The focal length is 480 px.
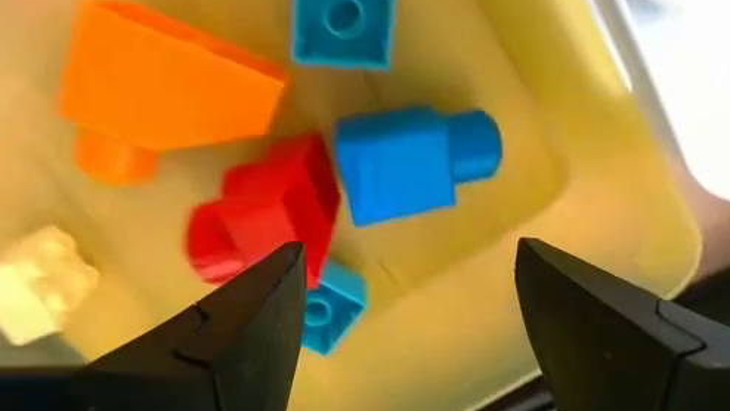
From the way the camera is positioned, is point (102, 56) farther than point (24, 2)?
No

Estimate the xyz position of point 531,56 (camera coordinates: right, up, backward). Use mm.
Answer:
(64, 58, -182)

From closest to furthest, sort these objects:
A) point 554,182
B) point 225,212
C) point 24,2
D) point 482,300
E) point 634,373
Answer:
point 634,373 → point 225,212 → point 24,2 → point 554,182 → point 482,300

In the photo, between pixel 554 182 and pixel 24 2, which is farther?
pixel 554 182

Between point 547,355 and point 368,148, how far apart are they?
8.9 centimetres

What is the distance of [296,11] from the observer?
14.8cm

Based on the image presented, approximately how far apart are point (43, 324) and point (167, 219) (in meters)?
0.06

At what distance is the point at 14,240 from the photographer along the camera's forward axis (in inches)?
7.99

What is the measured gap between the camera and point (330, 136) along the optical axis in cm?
19.2

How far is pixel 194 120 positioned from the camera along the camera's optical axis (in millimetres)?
154

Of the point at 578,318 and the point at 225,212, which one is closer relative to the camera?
the point at 578,318

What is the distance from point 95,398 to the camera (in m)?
0.04

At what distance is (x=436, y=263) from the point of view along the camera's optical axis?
0.718ft

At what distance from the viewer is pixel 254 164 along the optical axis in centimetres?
17.2

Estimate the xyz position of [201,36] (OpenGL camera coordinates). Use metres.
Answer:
(-0.056, 0.058, -0.164)

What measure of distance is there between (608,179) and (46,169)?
0.758 feet

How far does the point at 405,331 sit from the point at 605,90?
0.454 ft

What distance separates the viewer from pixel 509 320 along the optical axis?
23.0 cm

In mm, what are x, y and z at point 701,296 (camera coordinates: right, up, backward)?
(155, -42, -218)

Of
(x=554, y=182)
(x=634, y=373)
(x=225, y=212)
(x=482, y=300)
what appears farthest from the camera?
(x=482, y=300)

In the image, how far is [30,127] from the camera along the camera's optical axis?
184 mm

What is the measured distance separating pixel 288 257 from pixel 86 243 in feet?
0.49
